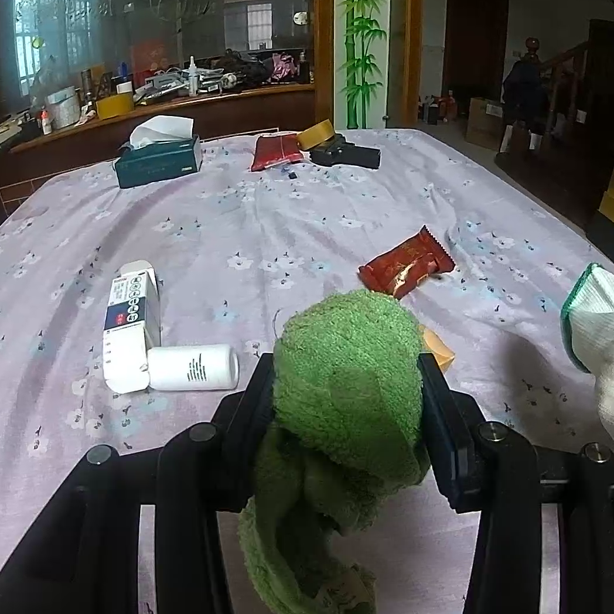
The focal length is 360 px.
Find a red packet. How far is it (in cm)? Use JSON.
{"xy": [395, 272], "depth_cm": 29.5}
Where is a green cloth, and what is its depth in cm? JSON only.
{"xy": [343, 444], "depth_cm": 8.4}
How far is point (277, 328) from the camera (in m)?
0.27
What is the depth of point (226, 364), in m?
0.21
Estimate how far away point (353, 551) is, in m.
0.14
